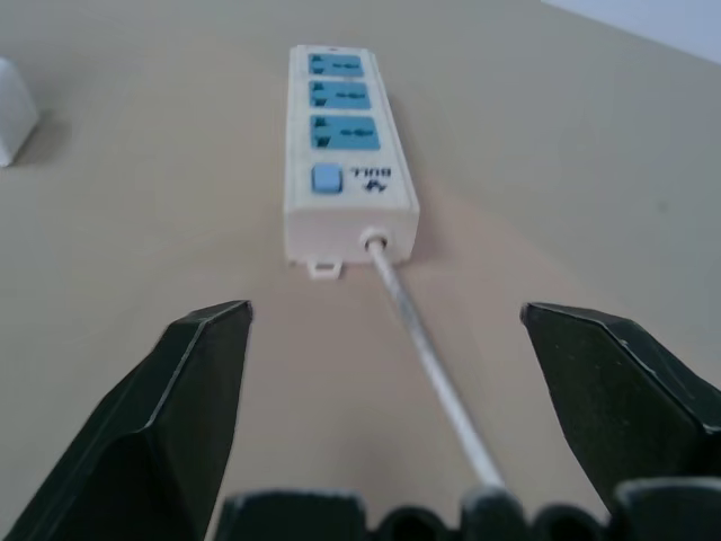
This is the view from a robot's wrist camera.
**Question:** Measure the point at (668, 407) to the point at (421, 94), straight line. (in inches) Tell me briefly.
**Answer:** Measured point to point, the point at (668, 407) and the point at (421, 94) are 12.4 inches apart.

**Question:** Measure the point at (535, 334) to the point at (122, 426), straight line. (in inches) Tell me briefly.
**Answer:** Measured point to point, the point at (535, 334) and the point at (122, 426) are 3.2 inches apart.

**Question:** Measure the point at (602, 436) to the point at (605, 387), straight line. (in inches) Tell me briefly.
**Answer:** Measured point to point, the point at (602, 436) and the point at (605, 387) are 0.3 inches apart.

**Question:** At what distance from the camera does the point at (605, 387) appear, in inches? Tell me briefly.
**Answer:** The point at (605, 387) has a depth from the camera of 2.9 inches.

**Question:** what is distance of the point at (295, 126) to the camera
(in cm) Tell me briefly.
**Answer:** The point at (295, 126) is at a depth of 22.5 centimetres.

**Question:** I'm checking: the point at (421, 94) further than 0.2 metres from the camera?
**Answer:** yep

